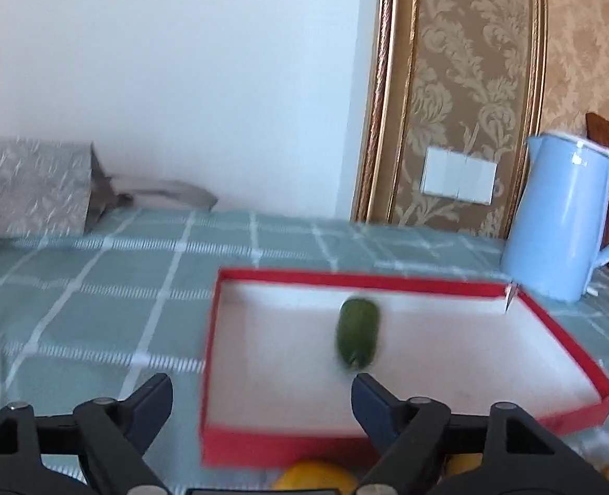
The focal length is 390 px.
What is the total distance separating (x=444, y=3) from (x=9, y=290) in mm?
826

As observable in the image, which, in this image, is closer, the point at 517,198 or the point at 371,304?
the point at 371,304

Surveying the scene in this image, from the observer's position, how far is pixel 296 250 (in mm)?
495

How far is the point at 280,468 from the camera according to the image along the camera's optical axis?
18.0 cm

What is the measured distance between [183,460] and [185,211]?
453mm

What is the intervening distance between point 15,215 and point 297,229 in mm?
390

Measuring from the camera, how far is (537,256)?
0.496 metres

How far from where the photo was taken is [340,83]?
732 millimetres

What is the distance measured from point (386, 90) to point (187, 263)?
47.1cm

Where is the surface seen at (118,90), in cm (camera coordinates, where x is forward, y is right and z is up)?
(65.4, -34.9, 31.4)

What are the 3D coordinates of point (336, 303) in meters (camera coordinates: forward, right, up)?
(0.355, 0.029, -0.050)

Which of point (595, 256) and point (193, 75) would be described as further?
point (193, 75)

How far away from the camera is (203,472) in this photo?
173 mm

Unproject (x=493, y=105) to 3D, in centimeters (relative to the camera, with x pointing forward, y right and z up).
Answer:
(70.7, 39.5, 29.8)

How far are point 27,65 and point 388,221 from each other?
0.798 meters

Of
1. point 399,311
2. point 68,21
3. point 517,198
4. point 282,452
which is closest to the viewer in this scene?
point 282,452

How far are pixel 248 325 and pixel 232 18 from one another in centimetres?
61.7

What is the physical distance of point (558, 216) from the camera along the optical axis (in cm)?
47.5

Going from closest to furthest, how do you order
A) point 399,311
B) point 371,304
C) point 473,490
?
point 473,490 → point 371,304 → point 399,311

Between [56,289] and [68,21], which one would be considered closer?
[56,289]

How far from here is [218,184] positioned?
29.81 inches

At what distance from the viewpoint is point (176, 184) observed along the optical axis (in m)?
0.566

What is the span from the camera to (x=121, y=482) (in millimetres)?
56
